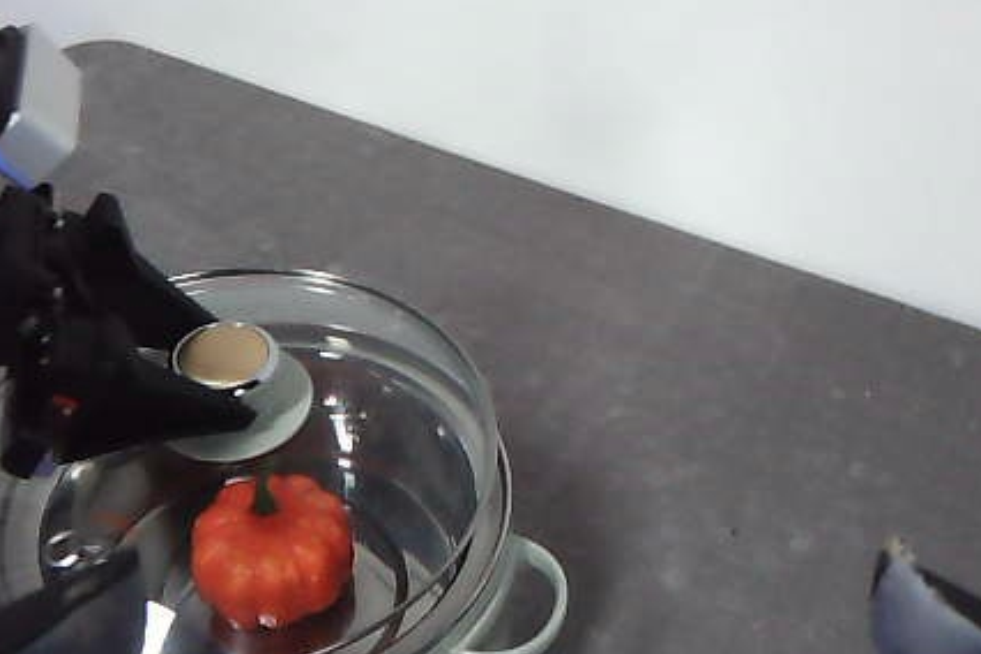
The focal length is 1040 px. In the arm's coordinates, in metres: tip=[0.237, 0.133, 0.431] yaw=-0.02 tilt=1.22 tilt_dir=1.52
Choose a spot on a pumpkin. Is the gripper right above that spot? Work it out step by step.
Pumpkin: at (277, 546)
Spot straight below the gripper: below the picture
Error right in the picture ≈ -0.086 m
Error up in the picture ≈ 0.248 m
Picture right, in the arm's axes = (cos(yaw), sin(yaw)) = (cos(-0.02), sin(-0.02)) = (1.000, -0.020)
Picture up, in the arm's axes = (-sin(yaw), cos(yaw)) = (0.020, 1.000)
Move = error right × picture right + error up × picture up = -0.086 × (1.000, -0.020) + 0.248 × (0.020, 1.000) = (-0.081, 0.250) m
Target = tip + move = (0.237, 0.133) + (-0.081, 0.250) = (0.156, 0.383) m
Length of the move = √((-0.081)² + 0.250²) = 0.263 m
Lined up (within 0.02 m)? 0.263 ≥ 0.02, so no
